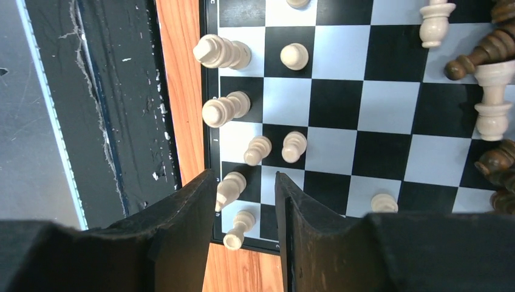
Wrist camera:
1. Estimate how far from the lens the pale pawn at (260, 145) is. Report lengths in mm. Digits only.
177
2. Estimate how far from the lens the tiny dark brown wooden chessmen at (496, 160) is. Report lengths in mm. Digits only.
140
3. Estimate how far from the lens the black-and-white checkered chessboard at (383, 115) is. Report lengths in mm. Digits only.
163
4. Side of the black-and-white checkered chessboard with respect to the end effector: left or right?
right
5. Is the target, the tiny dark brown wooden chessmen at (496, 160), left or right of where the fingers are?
right
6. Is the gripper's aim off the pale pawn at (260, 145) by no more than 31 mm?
yes
